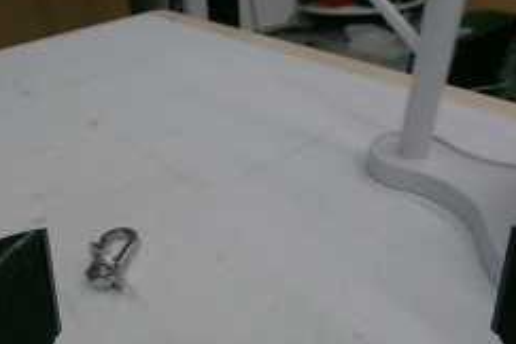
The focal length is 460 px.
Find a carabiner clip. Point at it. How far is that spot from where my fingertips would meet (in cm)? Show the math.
Where the fingertips would meet: pixel (260, 253), depth ≈ 11.2 cm
Carabiner clip: pixel (105, 272), depth ≈ 25.4 cm
Ahead = object depth − fingertip depth = 25.4 − 11.2 = 14.2 cm
Right of the fingertips ≈ -7.4 cm
Down from the fingertips ≈ 1.9 cm
Straight-line distance = √(ahead² + right² + down²) = √(14.2² + (-7.4)² + 1.9²) = 16.1 cm
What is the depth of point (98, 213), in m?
0.304
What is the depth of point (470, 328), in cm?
21.2
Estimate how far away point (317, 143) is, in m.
0.356
